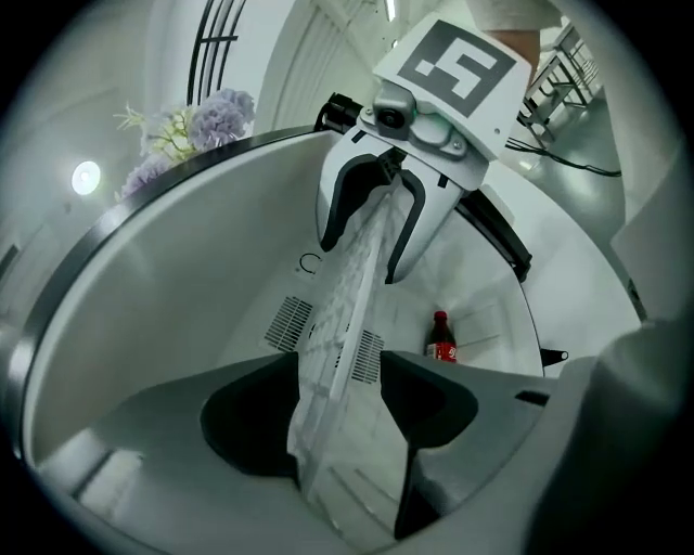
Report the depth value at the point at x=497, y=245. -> Roughly 23.6 cm.
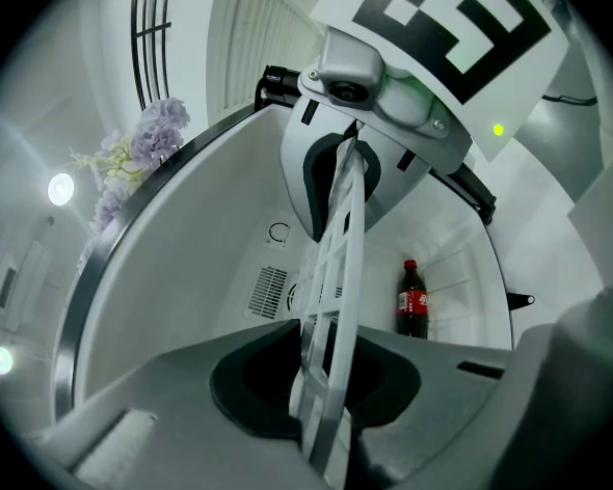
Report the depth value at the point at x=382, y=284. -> Roughly 31.5 cm.
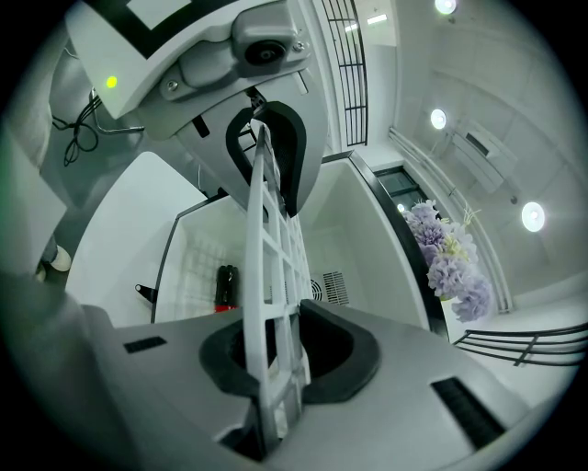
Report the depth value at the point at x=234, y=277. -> Roughly 36.9 cm.
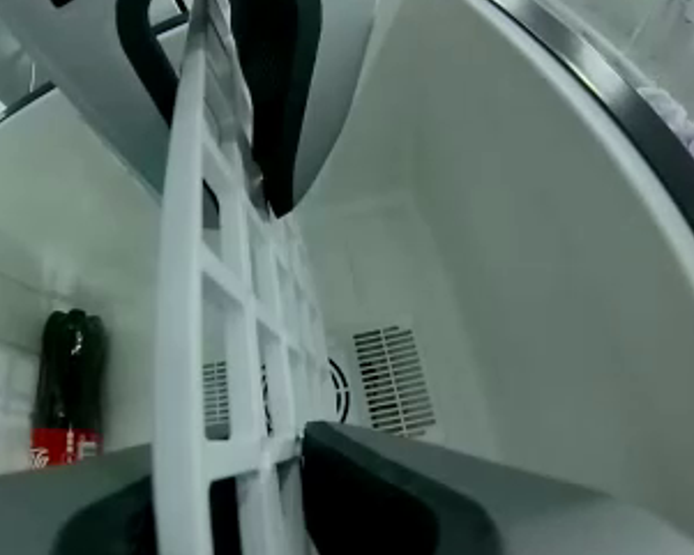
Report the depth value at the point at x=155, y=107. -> Roughly 7.5 cm.
